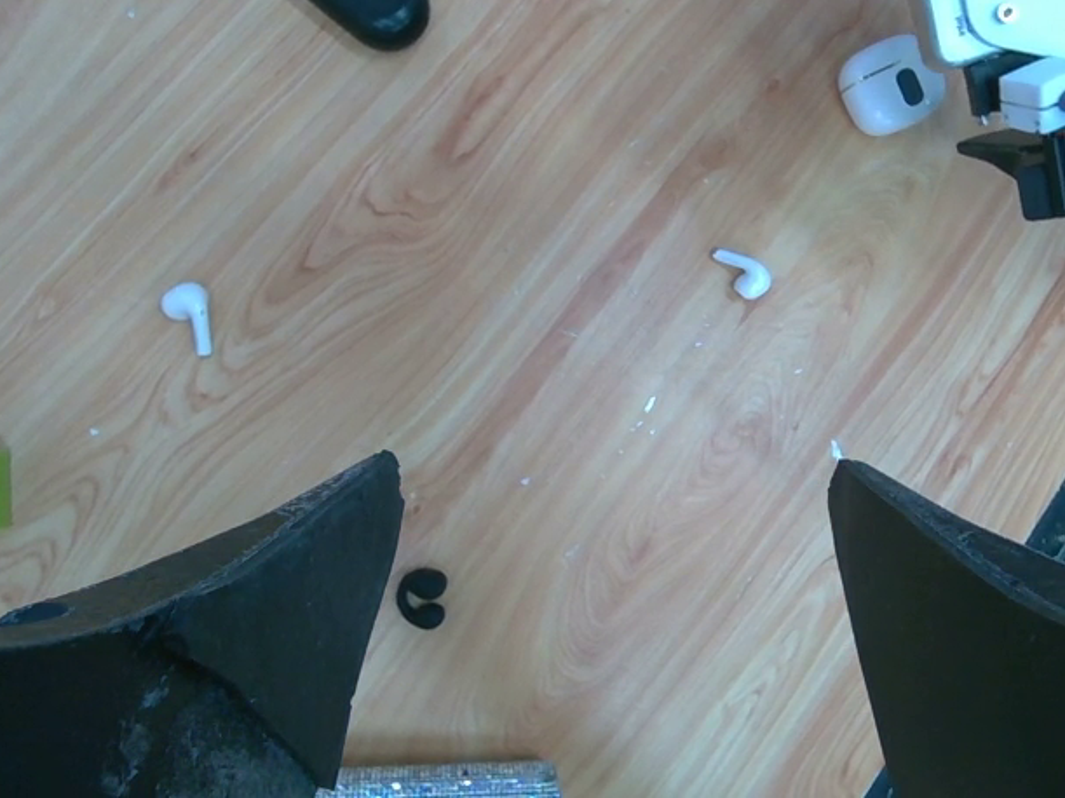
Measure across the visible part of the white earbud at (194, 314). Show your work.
Actual size ≈ 2.4 cm
Opposite edges: (172, 287), (210, 333)
Size in pixels = √((210 - 172)² + (333 - 287)²) = 60 px
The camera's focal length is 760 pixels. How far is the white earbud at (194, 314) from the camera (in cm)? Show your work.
Depth = focal length × actual size / size in pixels = 760 × 2.4 / 60 = 30.4 cm
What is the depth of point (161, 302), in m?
0.323
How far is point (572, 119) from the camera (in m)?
0.366
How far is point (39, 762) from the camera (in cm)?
5.8
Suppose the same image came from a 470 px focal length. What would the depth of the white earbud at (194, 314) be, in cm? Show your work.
Depth = focal length × actual size / size in pixels = 470 × 2.4 / 60 = 18.8 cm
